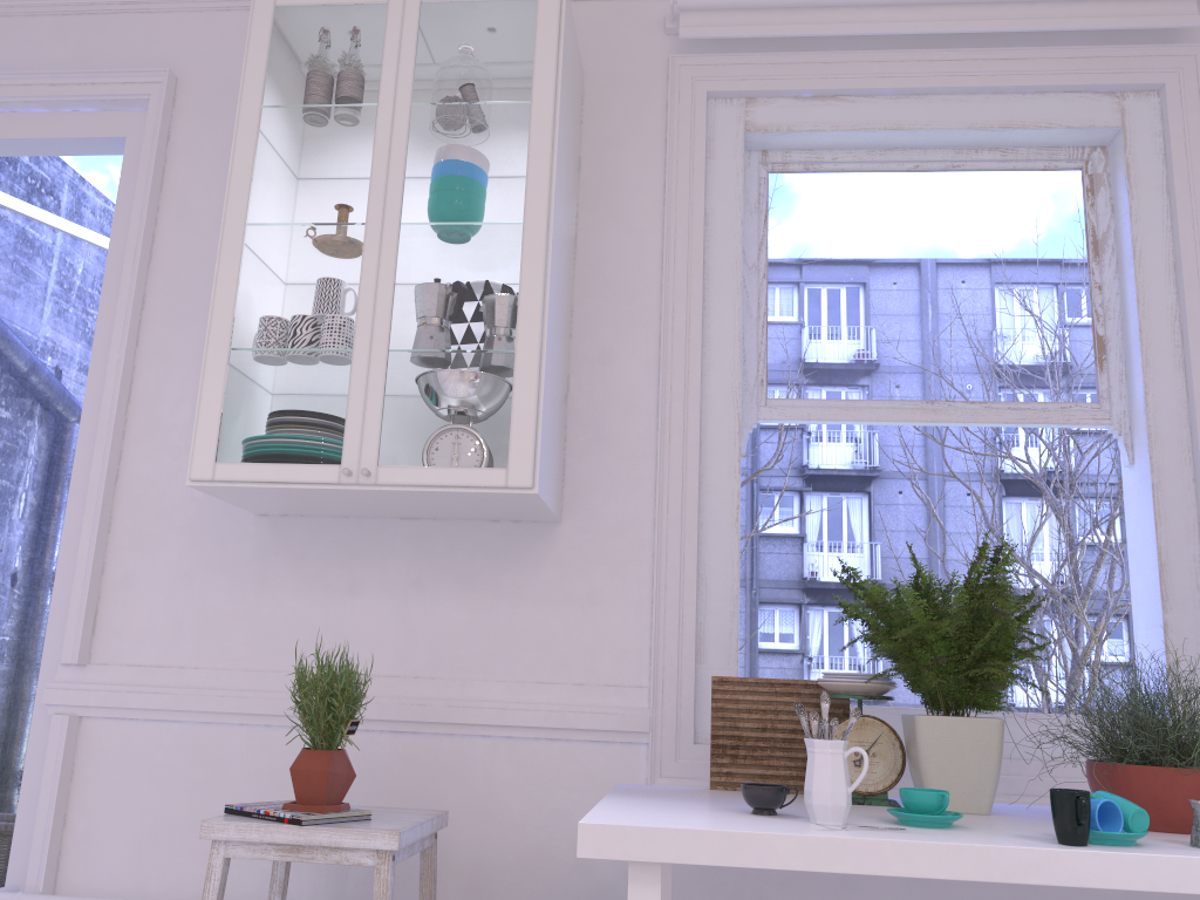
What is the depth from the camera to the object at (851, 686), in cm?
214.3
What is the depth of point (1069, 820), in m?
1.500
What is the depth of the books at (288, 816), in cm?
214.0
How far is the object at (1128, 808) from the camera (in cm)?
159.0
